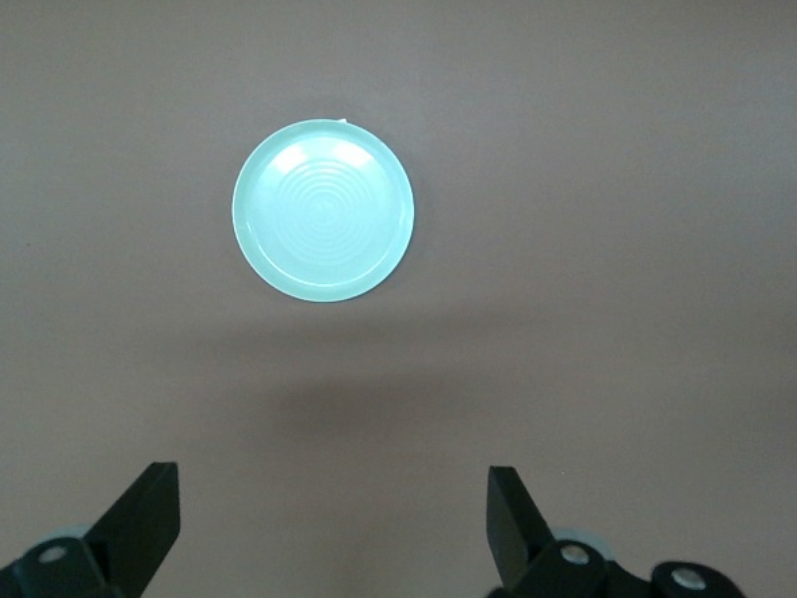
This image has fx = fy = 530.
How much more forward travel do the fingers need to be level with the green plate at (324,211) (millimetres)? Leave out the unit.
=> 387
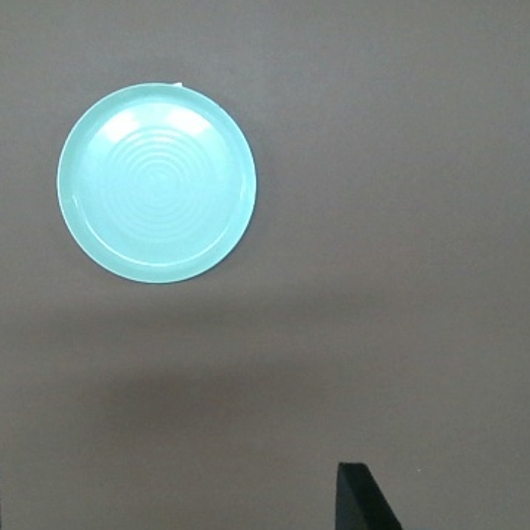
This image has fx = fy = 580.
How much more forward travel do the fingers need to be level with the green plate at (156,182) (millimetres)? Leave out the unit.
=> 387
